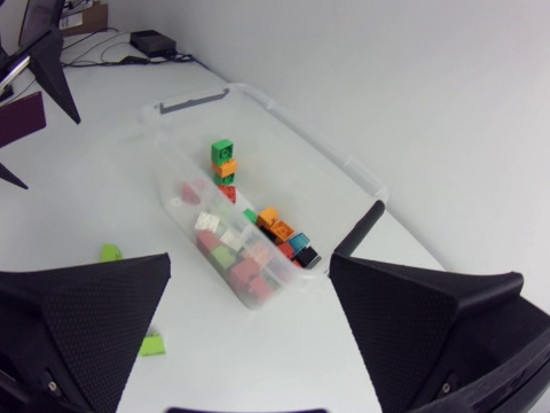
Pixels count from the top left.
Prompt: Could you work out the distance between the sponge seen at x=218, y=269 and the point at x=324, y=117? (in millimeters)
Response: Not found

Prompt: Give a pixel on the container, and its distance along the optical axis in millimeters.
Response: x=348, y=172, 320 millimeters

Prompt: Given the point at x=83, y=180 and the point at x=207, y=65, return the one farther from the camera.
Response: The point at x=207, y=65

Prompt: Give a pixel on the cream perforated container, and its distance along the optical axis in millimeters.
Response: Not found

